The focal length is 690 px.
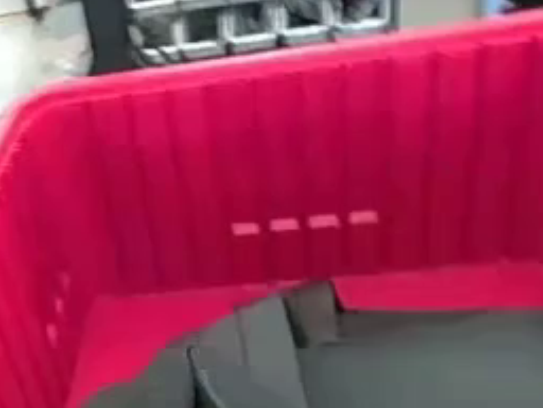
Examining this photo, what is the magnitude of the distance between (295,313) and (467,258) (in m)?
0.190

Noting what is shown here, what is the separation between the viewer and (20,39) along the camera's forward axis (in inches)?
164.55

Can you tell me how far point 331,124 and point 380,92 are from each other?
1.59 inches

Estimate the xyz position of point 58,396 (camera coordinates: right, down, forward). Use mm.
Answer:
(-157, 142, 483)

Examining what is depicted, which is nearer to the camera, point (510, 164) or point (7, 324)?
point (7, 324)

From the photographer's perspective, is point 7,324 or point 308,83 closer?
point 7,324

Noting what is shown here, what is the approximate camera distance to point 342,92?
1.750 ft

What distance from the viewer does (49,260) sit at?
499 mm

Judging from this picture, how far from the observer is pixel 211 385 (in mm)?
88

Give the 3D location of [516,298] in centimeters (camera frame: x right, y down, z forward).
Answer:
(18.2, 7.4, 57.7)

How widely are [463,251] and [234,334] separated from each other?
0.279 m

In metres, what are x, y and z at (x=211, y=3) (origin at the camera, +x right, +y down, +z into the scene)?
(-0.199, -0.624, 2.209)

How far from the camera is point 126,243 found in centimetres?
58.3

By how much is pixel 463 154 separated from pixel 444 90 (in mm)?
54

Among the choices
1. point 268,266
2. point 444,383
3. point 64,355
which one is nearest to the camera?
point 444,383

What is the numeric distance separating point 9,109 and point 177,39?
1.827 meters

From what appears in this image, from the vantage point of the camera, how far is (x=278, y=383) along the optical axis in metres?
0.346

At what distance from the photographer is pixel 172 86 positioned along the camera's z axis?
52.3 cm

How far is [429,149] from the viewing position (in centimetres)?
56.0

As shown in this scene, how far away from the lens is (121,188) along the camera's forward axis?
0.557 metres

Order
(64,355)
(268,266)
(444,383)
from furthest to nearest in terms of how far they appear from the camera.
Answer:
(268,266) > (64,355) > (444,383)

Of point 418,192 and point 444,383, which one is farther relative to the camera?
point 418,192

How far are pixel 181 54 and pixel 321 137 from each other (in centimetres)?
182.7
